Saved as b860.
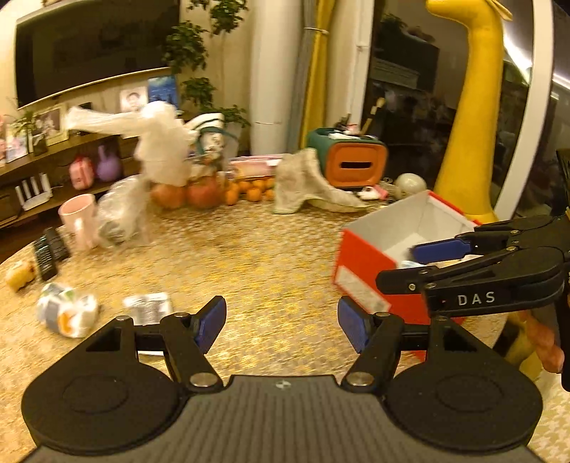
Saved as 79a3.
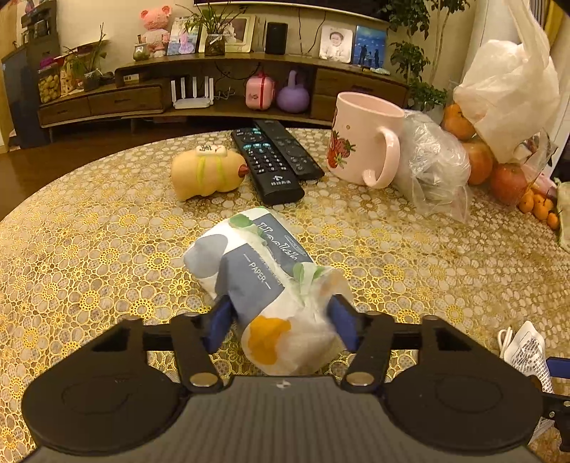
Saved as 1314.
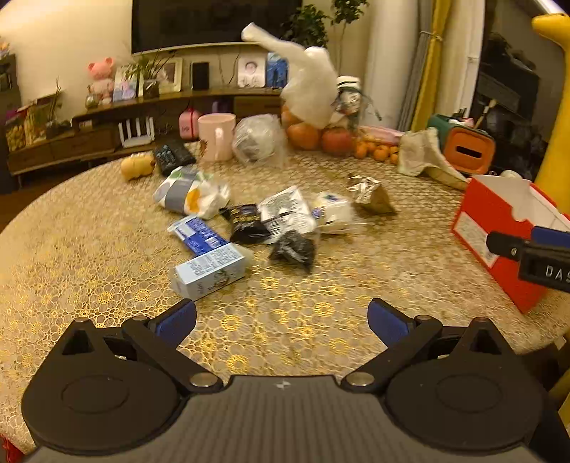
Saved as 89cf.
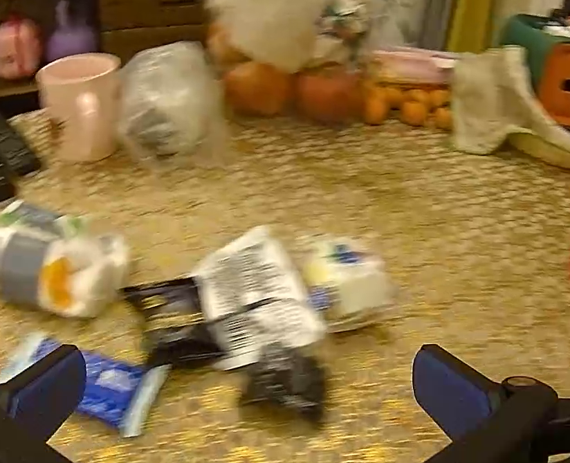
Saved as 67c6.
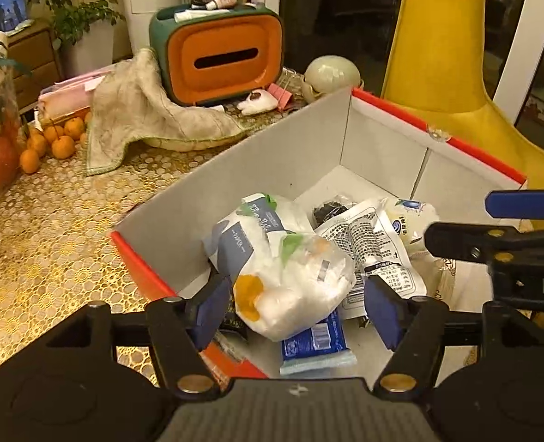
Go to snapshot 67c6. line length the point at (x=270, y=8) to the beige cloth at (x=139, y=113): 1199 mm
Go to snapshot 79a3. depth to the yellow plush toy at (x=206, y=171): 230 mm
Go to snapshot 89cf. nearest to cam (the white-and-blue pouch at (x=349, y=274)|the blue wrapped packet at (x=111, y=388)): the blue wrapped packet
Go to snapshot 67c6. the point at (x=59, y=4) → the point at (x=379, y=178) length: 1608 mm
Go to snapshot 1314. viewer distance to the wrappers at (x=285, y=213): 343 mm
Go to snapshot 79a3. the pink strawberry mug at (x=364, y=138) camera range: 258 mm
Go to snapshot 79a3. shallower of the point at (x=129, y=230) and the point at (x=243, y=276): the point at (x=243, y=276)
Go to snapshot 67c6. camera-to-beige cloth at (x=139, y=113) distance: 454 mm
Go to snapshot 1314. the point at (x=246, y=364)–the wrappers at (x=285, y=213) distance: 195 mm
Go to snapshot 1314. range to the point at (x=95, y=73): 1299 mm
